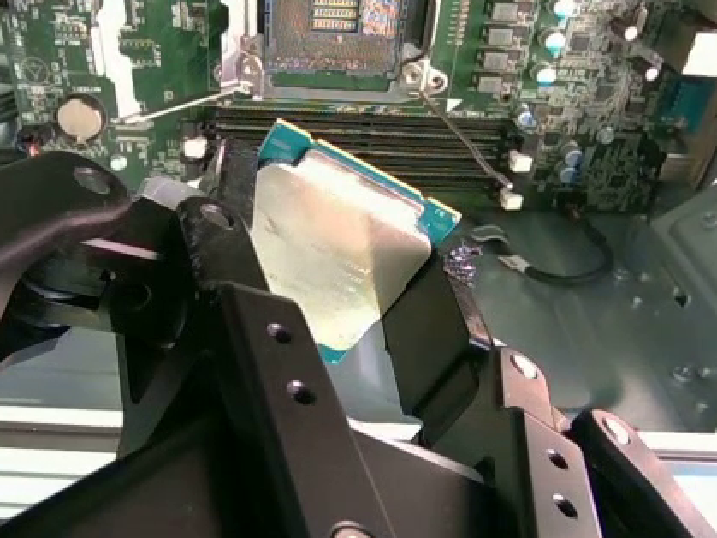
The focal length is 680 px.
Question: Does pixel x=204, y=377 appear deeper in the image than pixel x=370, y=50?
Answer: No

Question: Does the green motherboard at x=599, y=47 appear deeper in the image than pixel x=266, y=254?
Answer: Yes

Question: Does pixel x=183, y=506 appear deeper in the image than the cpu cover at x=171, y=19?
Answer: No

